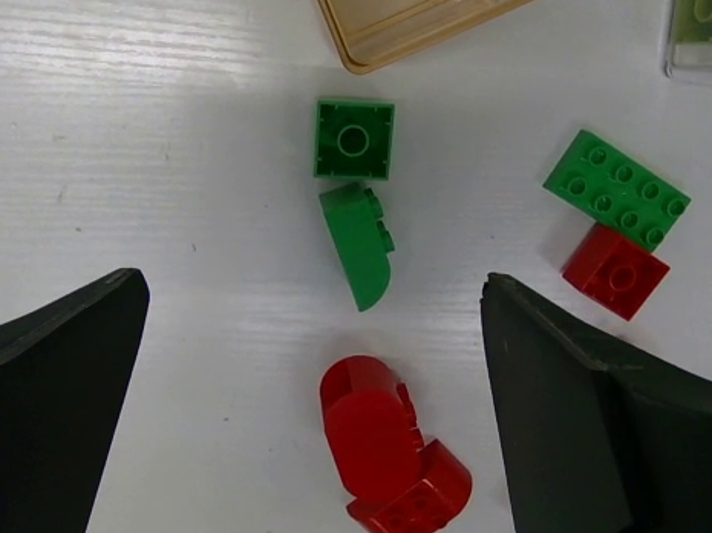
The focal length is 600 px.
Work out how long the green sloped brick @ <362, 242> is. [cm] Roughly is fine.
5
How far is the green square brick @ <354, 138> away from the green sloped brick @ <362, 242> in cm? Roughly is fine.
4
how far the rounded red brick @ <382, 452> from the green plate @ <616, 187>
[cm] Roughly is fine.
16
